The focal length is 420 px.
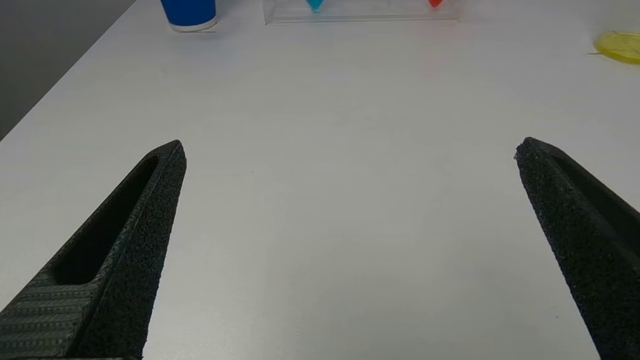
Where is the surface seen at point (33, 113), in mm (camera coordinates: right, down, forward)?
(-271, -63, 397)

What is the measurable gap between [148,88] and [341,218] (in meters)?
0.256

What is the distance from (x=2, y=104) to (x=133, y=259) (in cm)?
105.5

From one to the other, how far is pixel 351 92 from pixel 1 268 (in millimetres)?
304

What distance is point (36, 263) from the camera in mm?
275

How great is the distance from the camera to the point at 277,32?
505 mm

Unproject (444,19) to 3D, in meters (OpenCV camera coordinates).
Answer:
(0.156, -0.201, 0.521)

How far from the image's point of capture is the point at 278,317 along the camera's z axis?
0.241 m

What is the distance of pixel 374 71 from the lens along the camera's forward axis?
16.94 inches

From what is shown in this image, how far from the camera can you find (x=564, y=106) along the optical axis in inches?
14.85

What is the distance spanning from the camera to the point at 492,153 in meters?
0.334

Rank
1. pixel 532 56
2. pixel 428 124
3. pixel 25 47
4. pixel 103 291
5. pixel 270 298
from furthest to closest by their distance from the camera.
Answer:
pixel 25 47 → pixel 532 56 → pixel 428 124 → pixel 270 298 → pixel 103 291

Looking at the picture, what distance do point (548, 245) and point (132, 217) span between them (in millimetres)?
259

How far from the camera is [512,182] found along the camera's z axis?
0.309m

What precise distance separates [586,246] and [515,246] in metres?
0.193

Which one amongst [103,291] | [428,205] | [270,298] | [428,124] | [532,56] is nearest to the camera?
[103,291]

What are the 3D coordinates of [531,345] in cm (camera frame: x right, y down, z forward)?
(11.1, 8.7, 22.3)

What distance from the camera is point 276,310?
243 millimetres

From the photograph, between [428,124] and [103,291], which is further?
[428,124]

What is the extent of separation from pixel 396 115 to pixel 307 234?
0.152 m

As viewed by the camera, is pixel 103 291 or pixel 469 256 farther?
pixel 469 256

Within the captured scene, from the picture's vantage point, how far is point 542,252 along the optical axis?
264 millimetres

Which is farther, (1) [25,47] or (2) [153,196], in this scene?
(1) [25,47]
